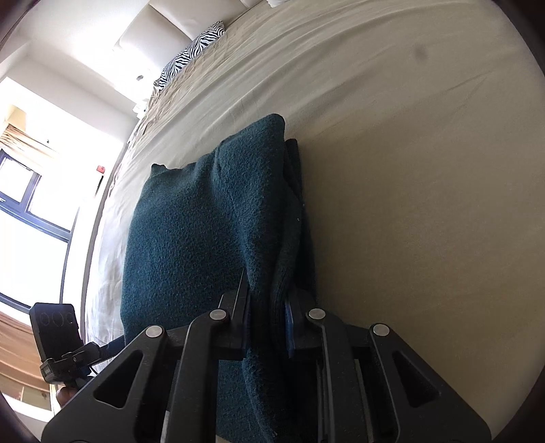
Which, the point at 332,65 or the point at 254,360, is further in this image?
the point at 332,65

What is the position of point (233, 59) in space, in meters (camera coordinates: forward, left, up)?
(0.385, 0.072, 0.372)

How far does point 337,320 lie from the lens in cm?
6.9

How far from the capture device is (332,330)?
0.064 metres

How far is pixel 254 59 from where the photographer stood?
0.302 meters

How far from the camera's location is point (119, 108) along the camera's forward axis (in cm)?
155.0

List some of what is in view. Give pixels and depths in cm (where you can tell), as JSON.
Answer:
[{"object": "sweater", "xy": [190, 239], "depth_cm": 14.5}, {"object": "window", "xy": [20, 239]}, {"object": "zebra-print pillow", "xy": [194, 50], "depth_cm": 91.5}]

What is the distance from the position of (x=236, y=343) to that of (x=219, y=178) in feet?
0.356

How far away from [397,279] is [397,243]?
0.018 metres

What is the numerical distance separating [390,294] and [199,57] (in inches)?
46.19

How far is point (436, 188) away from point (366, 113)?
0.077 metres

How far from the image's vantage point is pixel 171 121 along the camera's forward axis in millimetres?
452

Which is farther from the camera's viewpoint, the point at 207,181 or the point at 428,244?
the point at 207,181

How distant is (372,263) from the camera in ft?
0.323

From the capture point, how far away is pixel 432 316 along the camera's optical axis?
0.222 ft

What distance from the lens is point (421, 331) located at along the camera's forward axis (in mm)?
69

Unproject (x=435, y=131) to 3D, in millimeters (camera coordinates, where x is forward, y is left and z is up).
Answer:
(91, -107, 55)

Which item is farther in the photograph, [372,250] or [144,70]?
[144,70]
